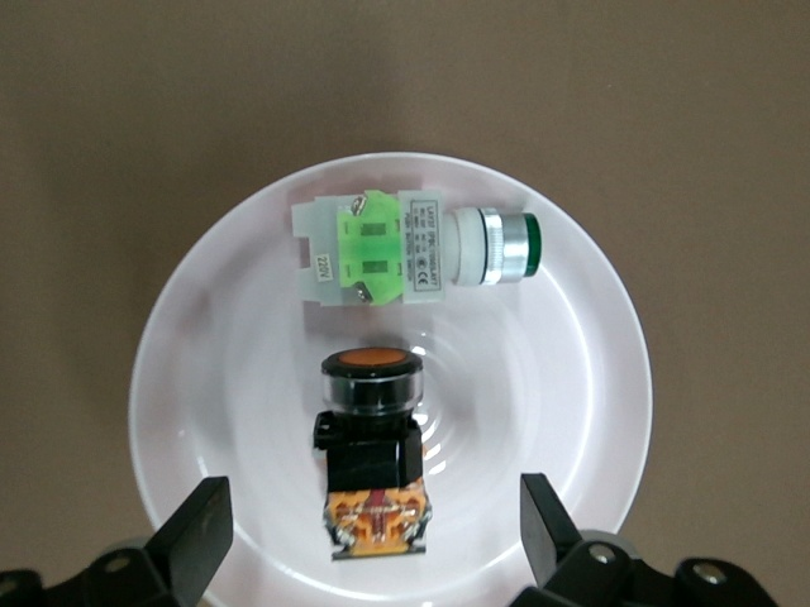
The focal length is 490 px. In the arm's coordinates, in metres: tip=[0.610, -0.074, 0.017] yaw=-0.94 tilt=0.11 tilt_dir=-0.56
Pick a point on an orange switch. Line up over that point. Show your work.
Orange switch: at (370, 457)
Spot straight below the gripper: (375, 483)
Offset right in the image ≈ -0.002 m
Offset up in the image ≈ 0.010 m
Image right, in the arm's axes = (cos(yaw), sin(yaw)) = (cos(-0.94), sin(-0.94)) = (0.590, -0.808)
Image up, in the arm's axes = (-sin(yaw), cos(yaw)) = (0.808, 0.590)
Move = offset right × image right + offset up × image up = -0.002 × (0.590, -0.808) + 0.010 × (0.808, 0.590) = (0.007, 0.008) m
Target = tip + move = (0.610, -0.074) + (0.007, 0.008) = (0.617, -0.066) m
Length of the move = √(0.007² + 0.008²) = 0.011 m
Lined up before the move (within 0.02 m)? 0.011 < 0.02, so yes
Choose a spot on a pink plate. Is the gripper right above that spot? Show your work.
Pink plate: at (204, 367)
Spot straight below the gripper: (375, 483)
Offset right in the image ≈ -0.060 m
Offset up in the image ≈ 0.038 m
Image right, in the arm's axes = (cos(yaw), sin(yaw)) = (cos(-0.94), sin(-0.94)) = (0.590, -0.808)
Image up, in the arm's axes = (-sin(yaw), cos(yaw)) = (0.808, 0.590)
Move = offset right × image right + offset up × image up = -0.060 × (0.590, -0.808) + 0.038 × (0.808, 0.590) = (-0.005, 0.071) m
Target = tip + move = (0.610, -0.074) + (-0.005, 0.071) = (0.605, -0.003) m
Length of the move = √((-0.005)² + 0.071²) = 0.071 m
Lined up (within 0.02 m)? 0.071 ≥ 0.02, so no
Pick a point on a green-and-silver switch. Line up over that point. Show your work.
Green-and-silver switch: at (405, 248)
Spot straight below the gripper: (375, 483)
Offset right in the image ≈ 0.010 m
Offset up in the image ≈ 0.078 m
Image right, in the arm's axes = (cos(yaw), sin(yaw)) = (cos(-0.94), sin(-0.94)) = (0.590, -0.808)
Image up, in the arm's axes = (-sin(yaw), cos(yaw)) = (0.808, 0.590)
Move = offset right × image right + offset up × image up = 0.010 × (0.590, -0.808) + 0.078 × (0.808, 0.590) = (0.069, 0.038) m
Target = tip + move = (0.610, -0.074) + (0.069, 0.038) = (0.679, -0.036) m
Length of the move = √(0.069² + 0.038²) = 0.079 m
Lined up before the move (within 0.02 m)? 0.079 ≥ 0.02, so no
